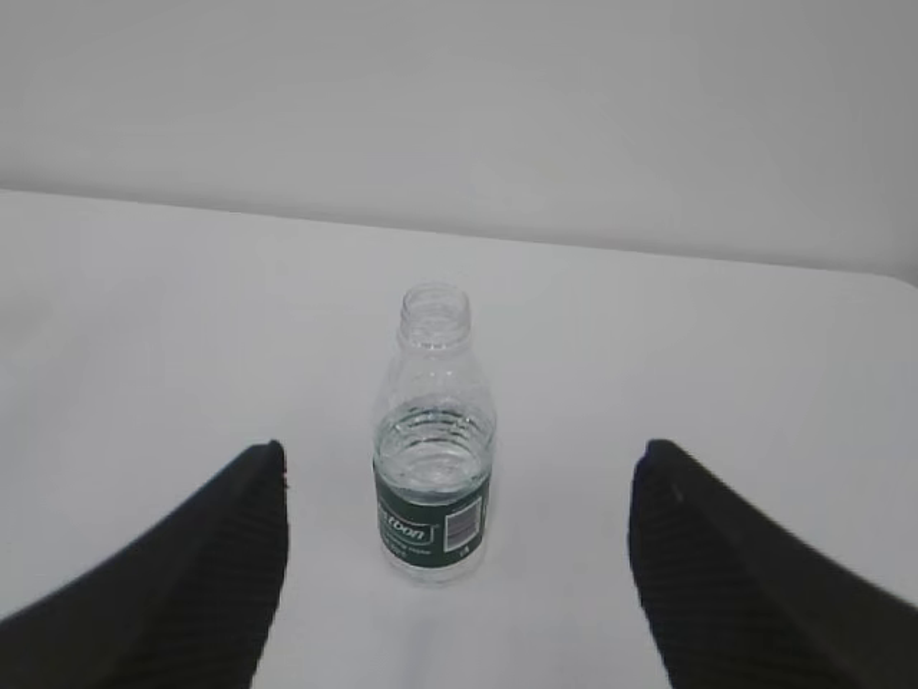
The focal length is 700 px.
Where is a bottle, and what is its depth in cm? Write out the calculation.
Location: (435, 415)
Edge pixels: (374, 432), (493, 436)
Apparent size = sqrt((493 - 374)^2 + (436 - 432)^2) = 119 px
Actual size ≈ 5.6 cm
Distance from the camera = focal length * actual size / apparent size = 700 * 5.6 / 119 = 32.9 cm
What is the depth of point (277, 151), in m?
0.64
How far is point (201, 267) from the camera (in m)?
0.60
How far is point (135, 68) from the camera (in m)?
0.61
